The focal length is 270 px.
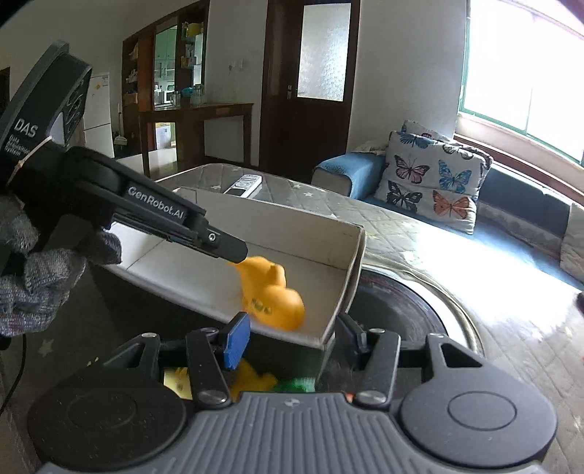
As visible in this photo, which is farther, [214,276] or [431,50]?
[431,50]

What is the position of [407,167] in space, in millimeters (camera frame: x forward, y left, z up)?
(1393, -654, 481)

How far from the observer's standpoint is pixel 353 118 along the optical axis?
5.884 feet

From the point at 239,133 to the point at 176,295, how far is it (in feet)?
8.301

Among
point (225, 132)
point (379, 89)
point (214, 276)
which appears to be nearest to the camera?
point (214, 276)

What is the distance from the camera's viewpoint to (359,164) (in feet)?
4.313

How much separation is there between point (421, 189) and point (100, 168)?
152.7 centimetres

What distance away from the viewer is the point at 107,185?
3.82 inches

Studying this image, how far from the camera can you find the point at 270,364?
0.194 meters

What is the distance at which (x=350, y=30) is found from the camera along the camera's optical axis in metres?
1.487

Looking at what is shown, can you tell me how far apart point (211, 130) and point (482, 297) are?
2.836 meters

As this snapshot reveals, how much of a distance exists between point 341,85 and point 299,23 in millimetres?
752

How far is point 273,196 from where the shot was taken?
1.824 ft

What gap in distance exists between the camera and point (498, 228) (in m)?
1.326

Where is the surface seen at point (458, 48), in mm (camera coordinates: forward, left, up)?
(1143, -1106, 1353)

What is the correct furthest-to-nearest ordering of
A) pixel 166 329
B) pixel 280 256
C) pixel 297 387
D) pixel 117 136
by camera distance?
1. pixel 117 136
2. pixel 280 256
3. pixel 166 329
4. pixel 297 387

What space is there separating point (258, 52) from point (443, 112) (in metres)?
1.626

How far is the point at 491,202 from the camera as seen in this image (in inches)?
52.62

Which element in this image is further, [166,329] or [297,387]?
[166,329]

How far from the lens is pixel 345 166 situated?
125.8 centimetres

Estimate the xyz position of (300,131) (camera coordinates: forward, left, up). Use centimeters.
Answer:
(225.4, -7.8, 107.6)

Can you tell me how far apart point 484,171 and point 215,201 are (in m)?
1.528

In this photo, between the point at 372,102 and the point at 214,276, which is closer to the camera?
the point at 214,276
